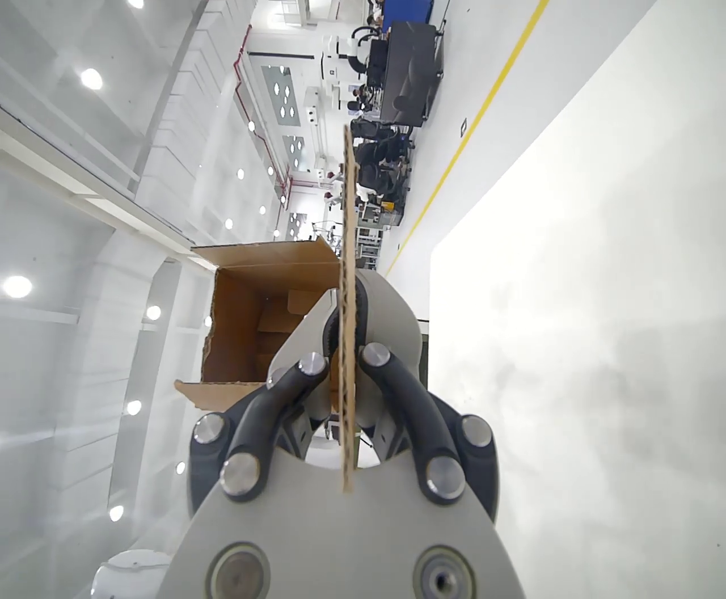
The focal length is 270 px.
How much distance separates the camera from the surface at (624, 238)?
Estimated at 8.4 in.

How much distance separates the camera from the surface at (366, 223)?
Estimated at 154.3 in.

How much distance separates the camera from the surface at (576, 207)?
Estimated at 10.6 in.

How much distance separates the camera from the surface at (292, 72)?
Estimated at 211.3 in.

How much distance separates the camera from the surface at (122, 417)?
Estimated at 137.9 in.

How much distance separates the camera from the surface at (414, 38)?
Estimated at 103.7 in.

